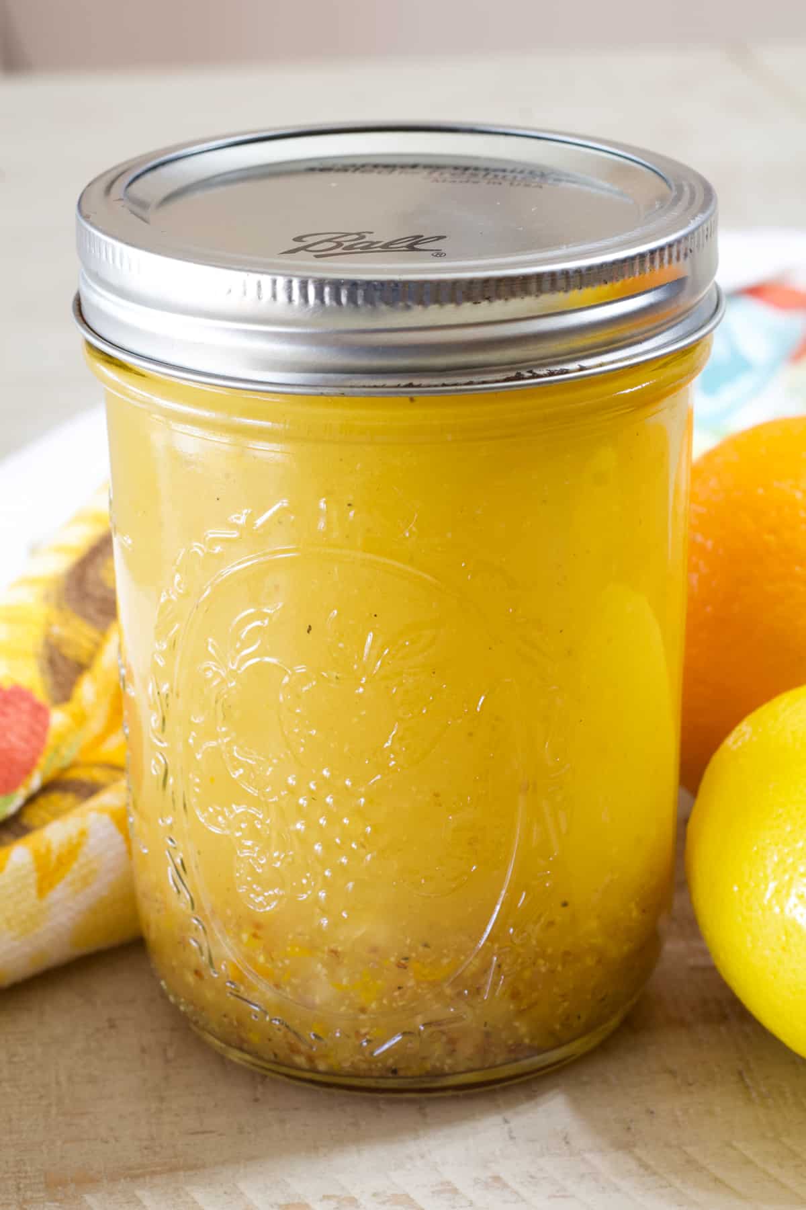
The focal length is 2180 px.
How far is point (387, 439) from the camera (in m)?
0.29
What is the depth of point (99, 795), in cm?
37.7
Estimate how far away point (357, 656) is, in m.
0.30
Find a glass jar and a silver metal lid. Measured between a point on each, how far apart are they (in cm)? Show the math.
Glass jar: at (397, 606), depth ≈ 30.0 cm
Silver metal lid: at (394, 259), depth ≈ 29.5 cm
Difference in the image plane ≈ 4.7 cm
Depth difference = 30.0 − 29.5 = 0.5 cm
Straight-line distance = √(difference in the image plane² + depth difference²) = √(4.7² + 0.5²) = 4.7 cm
